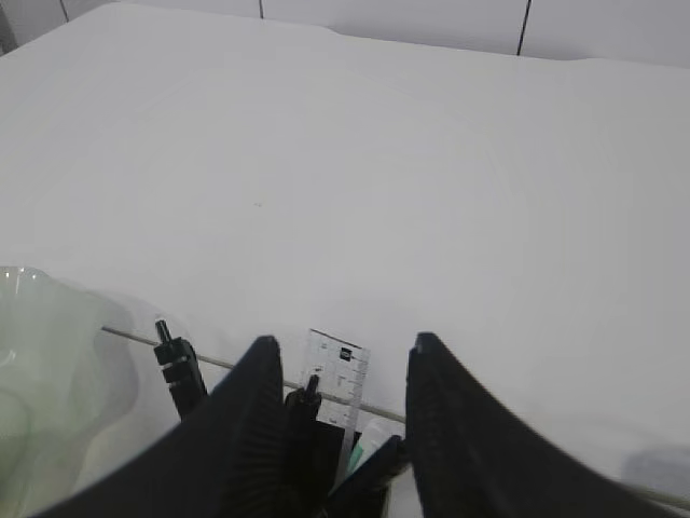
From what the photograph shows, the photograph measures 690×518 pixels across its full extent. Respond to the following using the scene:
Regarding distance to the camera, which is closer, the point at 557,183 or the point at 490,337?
the point at 490,337

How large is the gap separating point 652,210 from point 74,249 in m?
0.510

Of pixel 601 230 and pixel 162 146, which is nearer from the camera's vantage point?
pixel 601 230

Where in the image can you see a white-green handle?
(369,441)

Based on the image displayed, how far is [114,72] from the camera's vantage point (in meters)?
0.719

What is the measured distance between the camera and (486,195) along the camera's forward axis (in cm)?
50.0

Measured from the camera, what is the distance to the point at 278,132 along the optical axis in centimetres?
59.7

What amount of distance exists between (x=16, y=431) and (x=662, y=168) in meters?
0.579

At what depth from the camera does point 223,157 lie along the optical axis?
22.16 inches

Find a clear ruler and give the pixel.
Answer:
(337,375)

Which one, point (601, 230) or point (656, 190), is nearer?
point (601, 230)

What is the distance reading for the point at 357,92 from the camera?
65.8 cm

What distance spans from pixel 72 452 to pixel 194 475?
0.314 meters

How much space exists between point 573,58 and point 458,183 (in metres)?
0.332

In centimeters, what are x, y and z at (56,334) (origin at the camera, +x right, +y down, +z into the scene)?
(-19.4, 6.4, 35.7)

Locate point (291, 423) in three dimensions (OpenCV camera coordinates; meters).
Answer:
(-0.023, 0.078, 0.224)

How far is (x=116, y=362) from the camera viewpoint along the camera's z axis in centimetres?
37.8

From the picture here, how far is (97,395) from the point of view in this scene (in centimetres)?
30.8

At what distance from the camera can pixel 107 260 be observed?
0.454 metres
